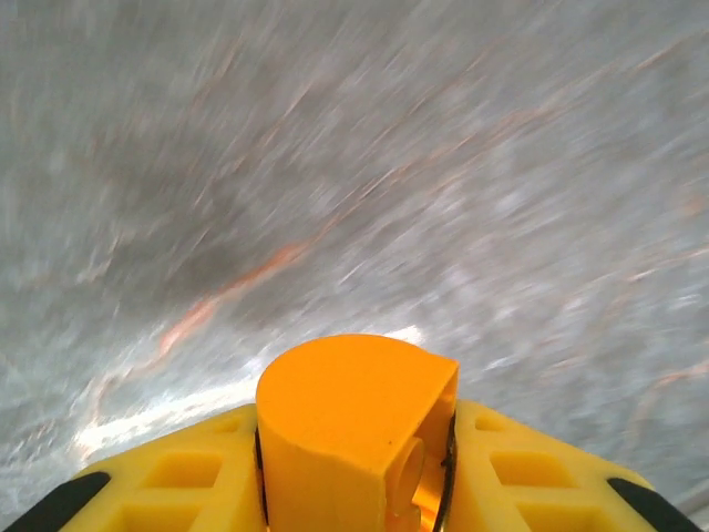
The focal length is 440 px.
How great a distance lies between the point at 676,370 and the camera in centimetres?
22.3

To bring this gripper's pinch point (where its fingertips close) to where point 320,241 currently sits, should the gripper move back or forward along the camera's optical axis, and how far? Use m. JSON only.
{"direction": "forward", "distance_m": 0.052}

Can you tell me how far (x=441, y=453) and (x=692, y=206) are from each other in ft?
0.669

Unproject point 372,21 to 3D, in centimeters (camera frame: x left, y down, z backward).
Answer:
(-0.7, -7.8, -13.7)

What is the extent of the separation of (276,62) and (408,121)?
1.85 inches

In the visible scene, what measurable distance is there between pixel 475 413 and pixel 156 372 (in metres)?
0.100

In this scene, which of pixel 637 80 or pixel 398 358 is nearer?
pixel 398 358

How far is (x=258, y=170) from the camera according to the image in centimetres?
13.4

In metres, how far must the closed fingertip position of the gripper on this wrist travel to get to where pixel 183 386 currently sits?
0.071

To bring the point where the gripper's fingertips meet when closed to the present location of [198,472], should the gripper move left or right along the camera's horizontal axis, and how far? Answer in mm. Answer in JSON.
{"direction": "left", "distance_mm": 25}

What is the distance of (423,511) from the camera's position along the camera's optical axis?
66 millimetres

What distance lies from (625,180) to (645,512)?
169mm

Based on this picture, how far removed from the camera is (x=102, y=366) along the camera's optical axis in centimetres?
13.0

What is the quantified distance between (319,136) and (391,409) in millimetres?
95

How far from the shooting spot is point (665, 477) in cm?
23.8

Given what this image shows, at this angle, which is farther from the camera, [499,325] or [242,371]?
[499,325]

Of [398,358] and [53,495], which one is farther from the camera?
[398,358]

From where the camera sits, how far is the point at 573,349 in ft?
0.640

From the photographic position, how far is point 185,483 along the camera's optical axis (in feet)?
0.215

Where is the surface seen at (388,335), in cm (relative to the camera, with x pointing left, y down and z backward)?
(-1.4, 2.5, -16.1)

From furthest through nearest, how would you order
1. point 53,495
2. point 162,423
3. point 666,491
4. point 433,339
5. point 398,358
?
point 666,491 → point 433,339 → point 162,423 → point 398,358 → point 53,495

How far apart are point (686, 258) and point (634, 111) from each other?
8.0cm

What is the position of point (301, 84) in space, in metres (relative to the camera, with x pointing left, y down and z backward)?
(0.015, -0.056, -0.134)

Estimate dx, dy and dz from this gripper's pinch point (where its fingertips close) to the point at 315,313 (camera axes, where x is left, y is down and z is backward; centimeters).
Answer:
(1.3, -1.9, -5.6)

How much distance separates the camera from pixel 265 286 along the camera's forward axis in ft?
0.466

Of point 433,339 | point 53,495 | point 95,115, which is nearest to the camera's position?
point 53,495

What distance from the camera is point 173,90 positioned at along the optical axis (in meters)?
0.122
